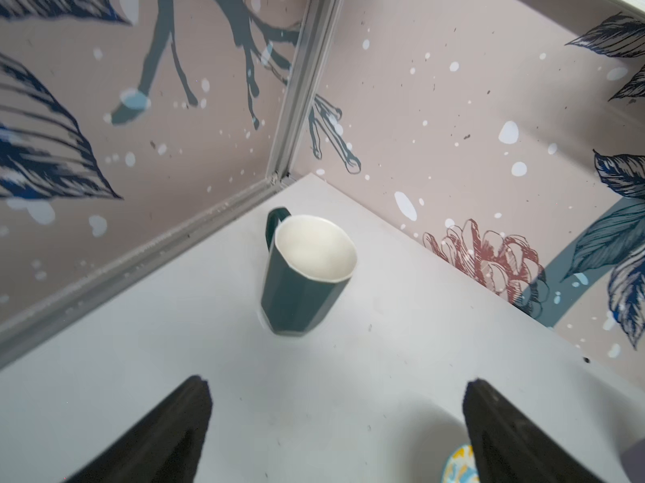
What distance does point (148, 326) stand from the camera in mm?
275

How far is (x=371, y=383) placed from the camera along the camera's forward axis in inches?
12.05

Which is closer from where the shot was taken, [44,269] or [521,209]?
[44,269]

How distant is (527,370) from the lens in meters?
0.40

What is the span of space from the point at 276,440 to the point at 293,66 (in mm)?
496

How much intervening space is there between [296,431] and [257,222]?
272 mm

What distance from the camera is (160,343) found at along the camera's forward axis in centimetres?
26.8

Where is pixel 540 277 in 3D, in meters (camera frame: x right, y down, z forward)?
(0.410, 0.064, 0.483)

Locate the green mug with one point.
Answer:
(307, 272)

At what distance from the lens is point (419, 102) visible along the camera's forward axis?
453 mm

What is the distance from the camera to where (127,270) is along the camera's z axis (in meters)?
0.33

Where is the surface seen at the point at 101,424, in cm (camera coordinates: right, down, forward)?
(-16.5, 12.9, 21.7)

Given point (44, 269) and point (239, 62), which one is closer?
point (44, 269)

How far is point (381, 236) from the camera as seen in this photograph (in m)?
0.52

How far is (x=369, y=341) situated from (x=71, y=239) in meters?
0.34

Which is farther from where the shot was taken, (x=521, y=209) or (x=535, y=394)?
(x=521, y=209)

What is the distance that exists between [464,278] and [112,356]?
20.95 inches

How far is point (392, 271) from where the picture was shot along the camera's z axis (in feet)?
1.51
